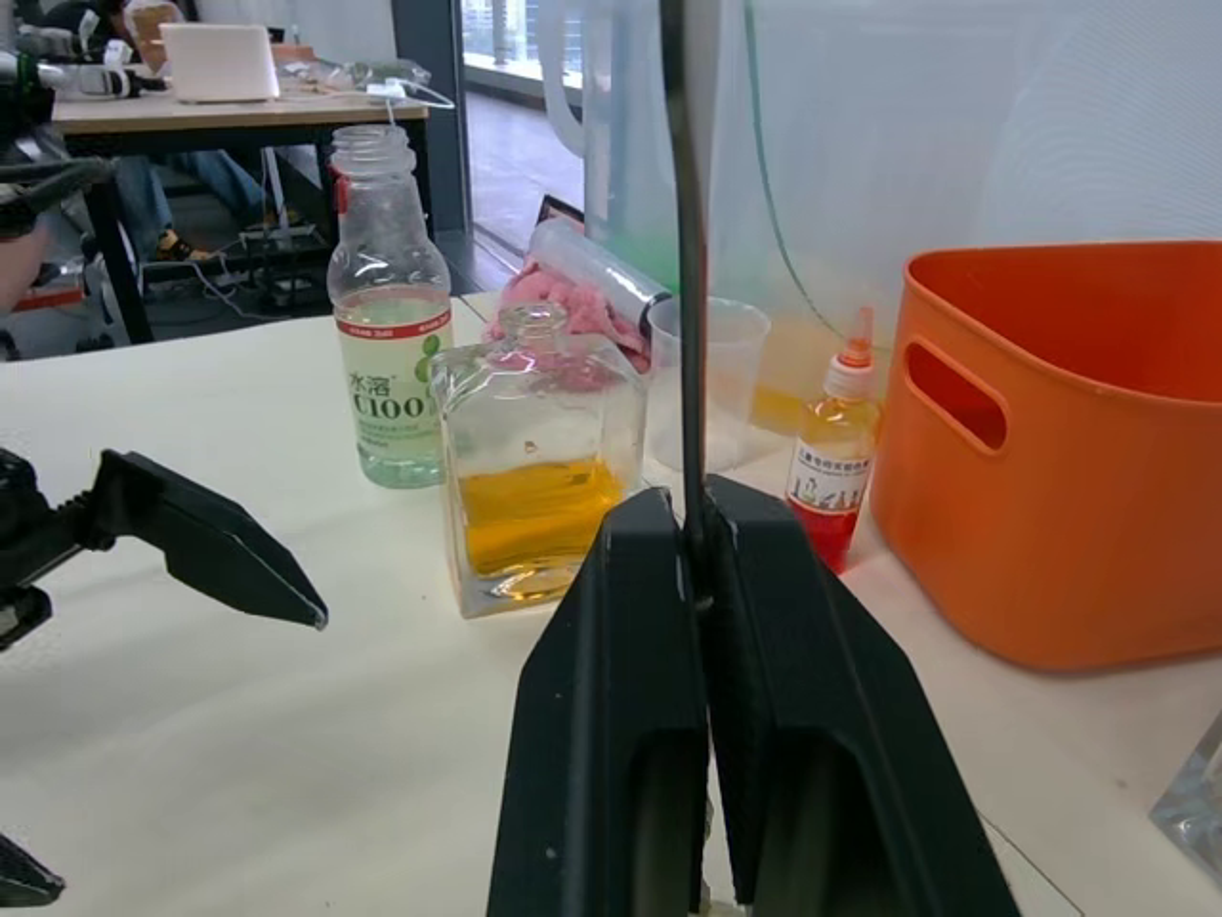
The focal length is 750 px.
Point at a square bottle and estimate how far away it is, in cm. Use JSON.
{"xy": [535, 488], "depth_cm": 34.6}
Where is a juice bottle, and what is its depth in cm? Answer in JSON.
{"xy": [394, 362], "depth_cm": 40.6}
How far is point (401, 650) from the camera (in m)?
0.339
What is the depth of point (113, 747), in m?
0.287
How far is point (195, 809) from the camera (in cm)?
26.8
